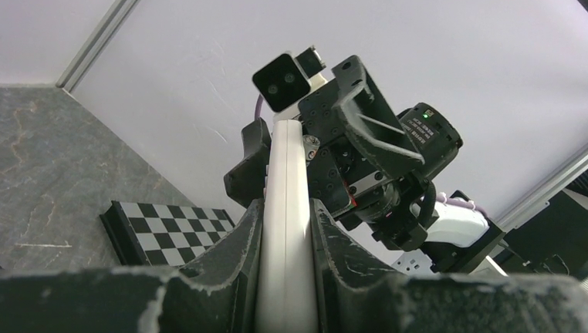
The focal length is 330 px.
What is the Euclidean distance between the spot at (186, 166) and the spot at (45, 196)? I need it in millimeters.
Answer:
355 mm
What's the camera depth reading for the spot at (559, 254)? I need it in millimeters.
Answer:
913 mm
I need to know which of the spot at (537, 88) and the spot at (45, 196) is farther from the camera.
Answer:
the spot at (537, 88)
